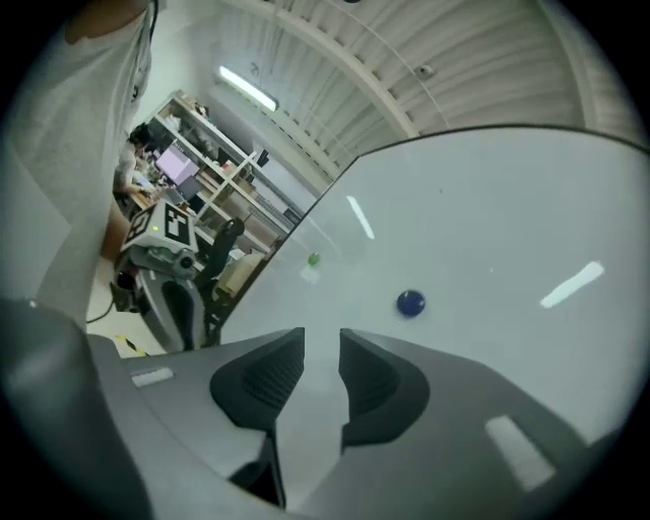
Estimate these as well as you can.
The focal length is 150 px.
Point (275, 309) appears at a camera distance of 12.4 inches.
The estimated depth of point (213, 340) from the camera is 18.2 inches.
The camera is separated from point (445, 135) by 10.9 inches.
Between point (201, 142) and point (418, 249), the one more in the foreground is point (418, 249).
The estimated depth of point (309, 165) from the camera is 106.7 inches.
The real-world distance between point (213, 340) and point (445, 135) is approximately 39.1 inches.
